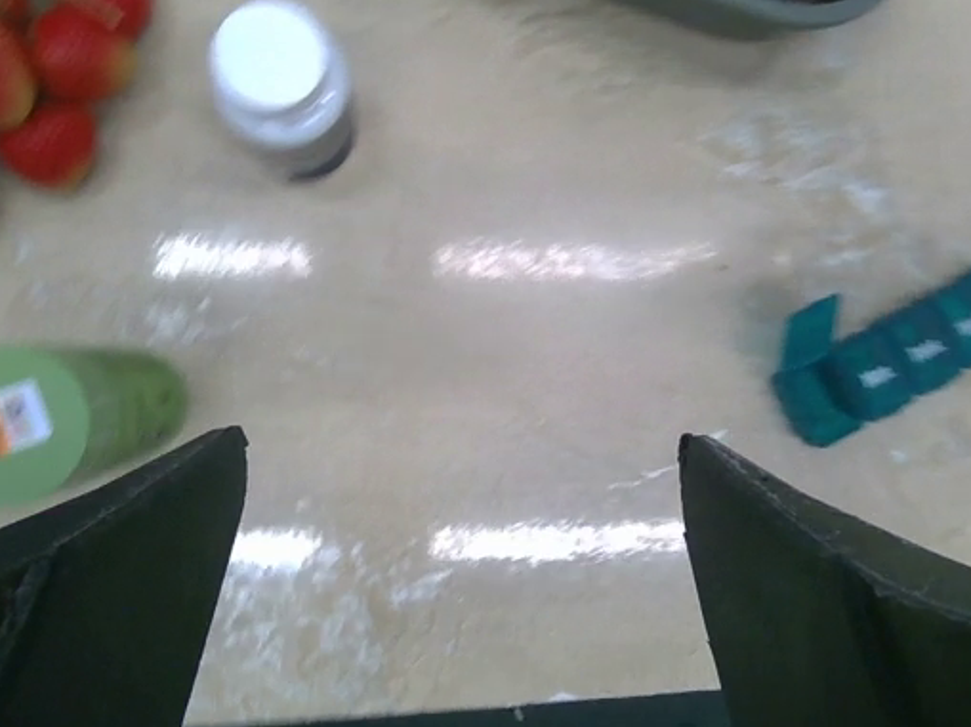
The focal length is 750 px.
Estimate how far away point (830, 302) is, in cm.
32.0
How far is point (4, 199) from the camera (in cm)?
32.3
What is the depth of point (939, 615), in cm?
6.2
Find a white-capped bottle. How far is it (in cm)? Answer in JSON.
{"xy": [279, 69], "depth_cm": 25.6}
